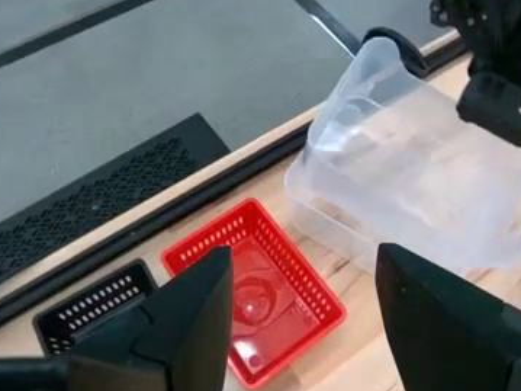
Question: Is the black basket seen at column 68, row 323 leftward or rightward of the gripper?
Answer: Left.

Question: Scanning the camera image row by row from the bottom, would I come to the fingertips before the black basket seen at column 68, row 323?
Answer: No.

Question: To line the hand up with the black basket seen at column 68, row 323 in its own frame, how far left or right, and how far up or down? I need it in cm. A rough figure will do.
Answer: 20 cm to the left, then 23 cm down.

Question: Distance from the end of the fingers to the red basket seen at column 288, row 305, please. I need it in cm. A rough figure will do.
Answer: About 40 cm.

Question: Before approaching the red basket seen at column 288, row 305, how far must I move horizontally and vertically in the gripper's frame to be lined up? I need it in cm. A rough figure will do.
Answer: 2 cm to the right, then 23 cm down.

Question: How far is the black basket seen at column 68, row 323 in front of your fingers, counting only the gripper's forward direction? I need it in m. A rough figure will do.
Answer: About 0.30 m.

